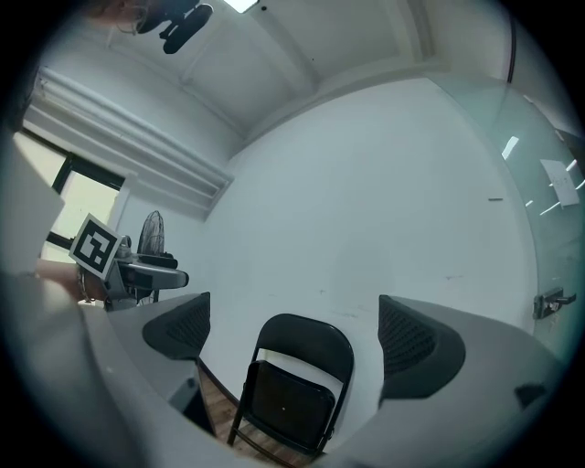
Depth check: which is nearer the camera, pixel (360, 226) or pixel (417, 260)? Use a full sentence.
Answer: Pixel (360, 226) and pixel (417, 260) differ in depth, and the closer of them is pixel (417, 260).
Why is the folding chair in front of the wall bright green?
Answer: The folding chair is not bright green; it is black.
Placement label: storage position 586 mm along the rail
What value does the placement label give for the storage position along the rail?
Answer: 586 mm
If you measured from the camera, would the backrest seen at (306, 336) or pixel (241, 216) be closer? Use a full sentence.
Answer: The nearer to the camera, of the backrest seen at (306, 336) and pixel (241, 216), is the backrest seen at (306, 336).
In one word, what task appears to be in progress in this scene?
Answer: Grasping
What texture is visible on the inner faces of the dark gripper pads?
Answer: The inner faces of the dark pads have a fine ribbed texture.
